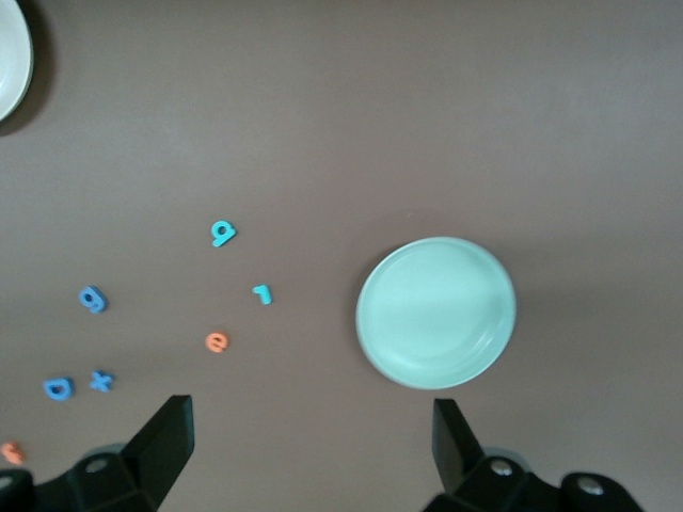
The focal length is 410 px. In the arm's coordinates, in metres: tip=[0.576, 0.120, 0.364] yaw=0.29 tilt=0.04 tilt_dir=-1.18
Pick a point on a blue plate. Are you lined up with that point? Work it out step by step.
Blue plate: pixel (434, 312)
Spot straight below the gripper: (331, 261)
Gap right in the picture ≈ 0.133 m
Gap up in the picture ≈ -0.069 m
Picture right, in the arm's axes = (cos(yaw), sin(yaw)) = (cos(0.29), sin(0.29)) = (0.958, 0.286)
Picture up, in the arm's axes = (-sin(yaw), cos(yaw)) = (-0.286, 0.958)
Move = gap right × picture right + gap up × picture up = 0.133 × (0.958, 0.286) + (-0.069) × (-0.286, 0.958) = (0.147, -0.028) m
Target = tip + move = (0.576, 0.120) + (0.147, -0.028) = (0.723, 0.092) m
Length of the move = √(0.147² + (-0.028)²) = 0.150 m
Lined up (within 0.02 m)? 0.150 ≥ 0.02, so no
